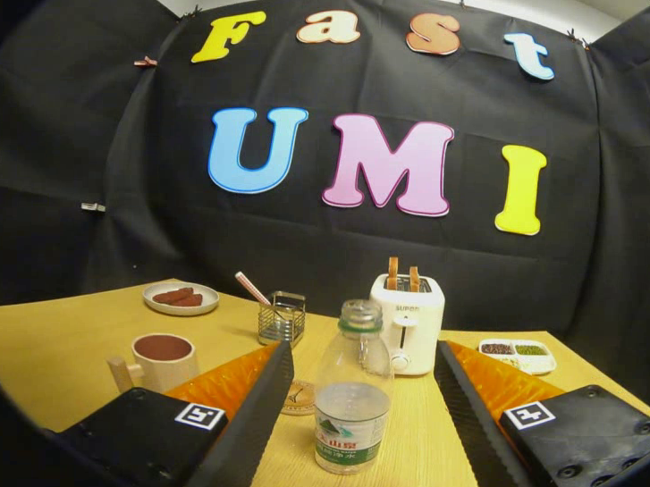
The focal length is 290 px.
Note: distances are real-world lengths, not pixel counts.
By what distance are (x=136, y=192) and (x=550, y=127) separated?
145.6cm

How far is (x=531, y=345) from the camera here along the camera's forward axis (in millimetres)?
461

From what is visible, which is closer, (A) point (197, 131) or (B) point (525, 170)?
(B) point (525, 170)

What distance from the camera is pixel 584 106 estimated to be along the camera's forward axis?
60.5 centimetres

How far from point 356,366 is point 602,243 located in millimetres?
938

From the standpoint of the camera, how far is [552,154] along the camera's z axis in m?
0.649

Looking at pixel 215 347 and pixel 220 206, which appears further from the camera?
pixel 220 206

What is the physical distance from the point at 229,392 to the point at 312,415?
0.872 ft

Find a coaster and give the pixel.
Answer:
(299, 397)

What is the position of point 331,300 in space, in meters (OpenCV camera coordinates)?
(0.014, 0.178, 0.783)

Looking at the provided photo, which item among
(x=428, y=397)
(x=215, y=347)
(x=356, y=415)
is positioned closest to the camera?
(x=356, y=415)

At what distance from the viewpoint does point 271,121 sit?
2.651 ft

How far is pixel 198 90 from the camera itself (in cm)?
87.1

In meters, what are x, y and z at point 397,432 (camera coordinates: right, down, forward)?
(0.071, 0.252, 0.264)

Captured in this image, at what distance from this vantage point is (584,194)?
63.1 cm

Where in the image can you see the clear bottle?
(352, 389)

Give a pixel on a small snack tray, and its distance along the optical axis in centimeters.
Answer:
[519,356], 42.4 centimeters

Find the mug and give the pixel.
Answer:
[158,360]

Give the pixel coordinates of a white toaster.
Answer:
(408, 322)

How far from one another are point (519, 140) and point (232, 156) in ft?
2.853

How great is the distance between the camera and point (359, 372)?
0.624 ft

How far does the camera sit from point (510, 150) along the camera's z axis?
675 mm

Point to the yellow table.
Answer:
(47,348)
